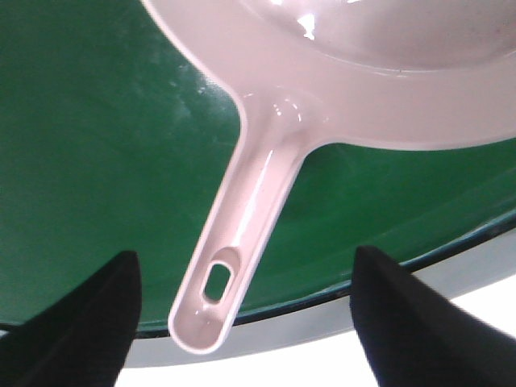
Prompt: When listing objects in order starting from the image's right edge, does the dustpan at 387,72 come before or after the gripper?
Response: before

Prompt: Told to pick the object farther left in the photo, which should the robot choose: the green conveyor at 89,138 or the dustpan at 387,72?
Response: the green conveyor

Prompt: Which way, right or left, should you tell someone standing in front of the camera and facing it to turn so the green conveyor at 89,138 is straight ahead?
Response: right

